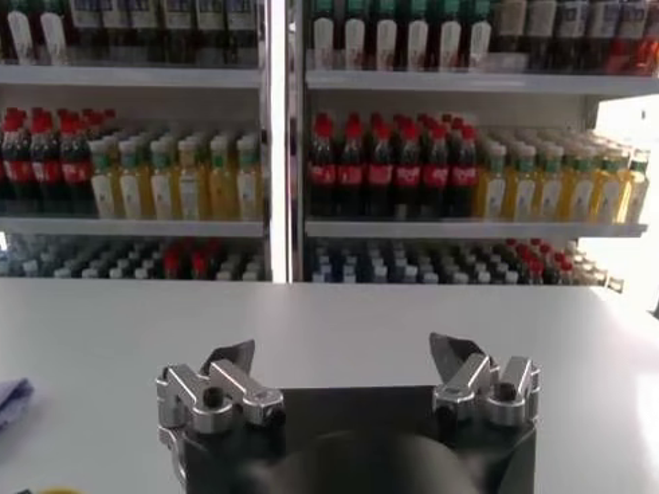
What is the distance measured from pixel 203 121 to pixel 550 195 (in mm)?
1025

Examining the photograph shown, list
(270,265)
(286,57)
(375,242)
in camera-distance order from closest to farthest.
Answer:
(286,57)
(270,265)
(375,242)

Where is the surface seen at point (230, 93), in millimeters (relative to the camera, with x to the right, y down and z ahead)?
(-304, -470, 1370)

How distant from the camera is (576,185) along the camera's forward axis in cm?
109.6

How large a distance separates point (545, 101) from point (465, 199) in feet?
1.757

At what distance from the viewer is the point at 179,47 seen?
1.054 metres

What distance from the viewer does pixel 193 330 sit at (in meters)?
0.491

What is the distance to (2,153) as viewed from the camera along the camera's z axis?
1.099 metres

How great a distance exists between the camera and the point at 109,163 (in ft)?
3.649

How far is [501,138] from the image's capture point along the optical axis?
1.178 m

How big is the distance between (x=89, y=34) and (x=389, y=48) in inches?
27.64

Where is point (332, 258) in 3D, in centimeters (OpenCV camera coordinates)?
(0.8, 3.5, 133.1)

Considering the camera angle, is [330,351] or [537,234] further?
[537,234]

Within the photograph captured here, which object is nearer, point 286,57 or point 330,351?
point 330,351

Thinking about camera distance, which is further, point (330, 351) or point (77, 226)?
point (77, 226)

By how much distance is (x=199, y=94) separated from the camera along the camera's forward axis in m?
1.373

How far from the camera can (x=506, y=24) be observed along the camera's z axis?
1.030 meters

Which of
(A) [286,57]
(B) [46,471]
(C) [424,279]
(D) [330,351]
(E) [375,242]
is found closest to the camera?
(B) [46,471]

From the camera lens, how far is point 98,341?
0.469 m

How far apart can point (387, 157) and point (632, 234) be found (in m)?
0.667

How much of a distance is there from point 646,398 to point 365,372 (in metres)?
0.256

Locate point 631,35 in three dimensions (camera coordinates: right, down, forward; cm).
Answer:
(70.8, -49.5, 103.2)

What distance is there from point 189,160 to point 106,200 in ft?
0.782
